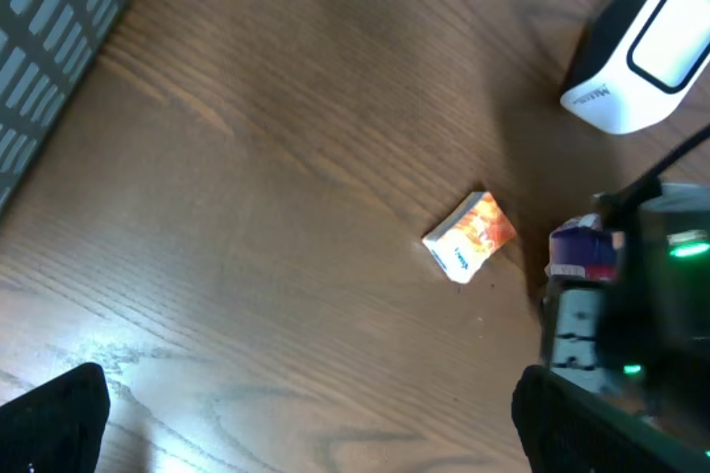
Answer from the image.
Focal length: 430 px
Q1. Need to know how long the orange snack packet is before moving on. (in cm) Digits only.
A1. 7.3

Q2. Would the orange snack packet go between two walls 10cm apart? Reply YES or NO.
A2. YES

